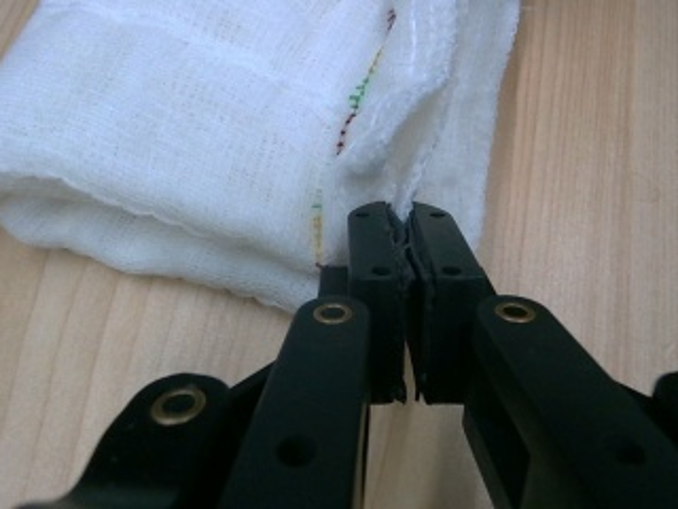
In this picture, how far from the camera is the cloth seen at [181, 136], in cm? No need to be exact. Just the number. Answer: 11
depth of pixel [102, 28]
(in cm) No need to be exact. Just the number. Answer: 12
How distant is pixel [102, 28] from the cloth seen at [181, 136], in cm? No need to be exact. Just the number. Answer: 4
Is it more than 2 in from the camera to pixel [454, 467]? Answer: Yes
